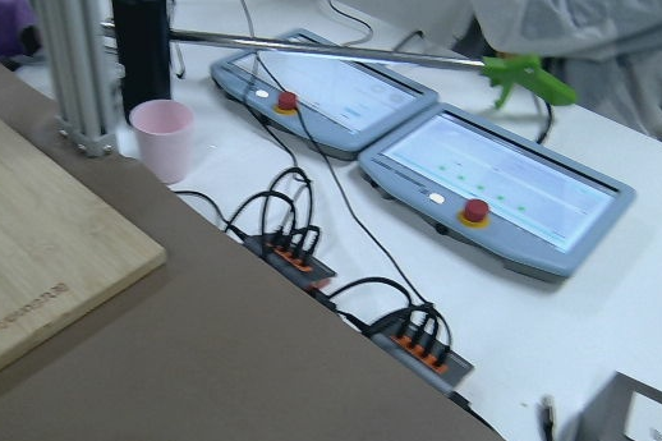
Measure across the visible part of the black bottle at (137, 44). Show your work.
Real span ~ 6.2 cm
Endpoints: (118, 44), (168, 44)
Span in the image = 168 - 118 = 50 px
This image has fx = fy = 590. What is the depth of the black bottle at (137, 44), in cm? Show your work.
Depth = focal length * real span / span in the image = 590 * 6.2 / 50 = 73.2 cm
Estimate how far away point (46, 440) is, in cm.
40.2
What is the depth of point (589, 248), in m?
0.678
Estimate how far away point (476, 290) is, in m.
0.664
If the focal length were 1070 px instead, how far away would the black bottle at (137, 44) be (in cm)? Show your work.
Depth = focal length * real span / span in the image = 1070 * 6.2 / 50 = 132.7 cm
